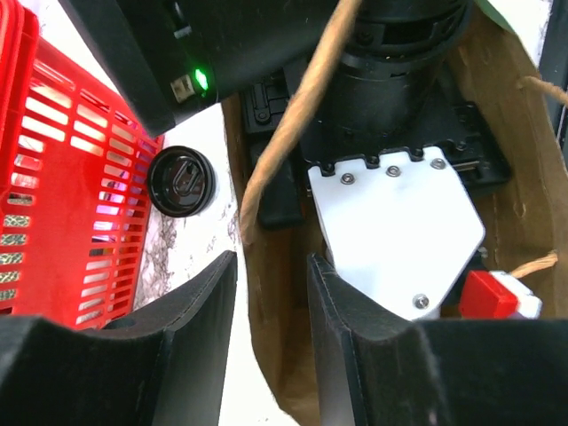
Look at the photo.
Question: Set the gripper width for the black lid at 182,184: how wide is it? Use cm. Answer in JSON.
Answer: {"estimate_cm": 8.9}

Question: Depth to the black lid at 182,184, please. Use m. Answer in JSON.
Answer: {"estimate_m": 0.447}

